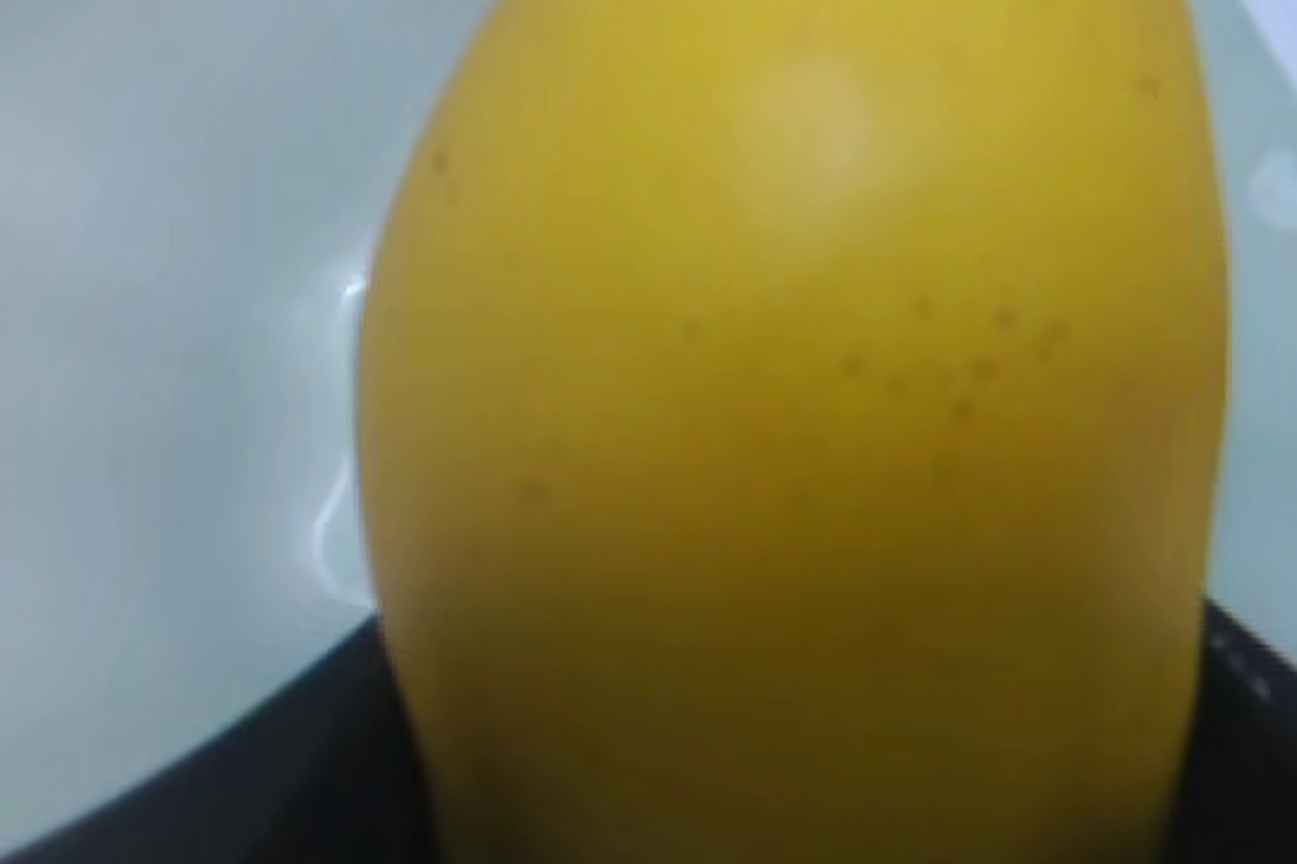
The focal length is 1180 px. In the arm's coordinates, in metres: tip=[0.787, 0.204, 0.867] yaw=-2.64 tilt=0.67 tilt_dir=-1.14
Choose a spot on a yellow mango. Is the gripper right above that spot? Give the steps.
Yellow mango: pixel (792, 345)
Going straight down, the gripper lands at: (798, 674)
Error right in the picture ≈ -0.004 m
Error up in the picture ≈ 0.017 m
Picture right, in the arm's axes = (cos(yaw), sin(yaw)) = (cos(-2.64), sin(-2.64)) = (-0.877, -0.481)
Picture up, in the arm's axes = (-sin(yaw), cos(yaw)) = (0.481, -0.877)
Move = error right * picture right + error up * picture up = -0.004 * (-0.877, -0.481) + 0.017 * (0.481, -0.877) = (0.012, -0.013) m
Target = tip + move = (0.787, 0.204) + (0.012, -0.013) = (0.799, 0.191) m
Distance to move = sqrt(0.012^2 + (-0.013)^2) = 0.018 m
Lined up (within 0.02 m)? 0.018 < 0.02, so yes
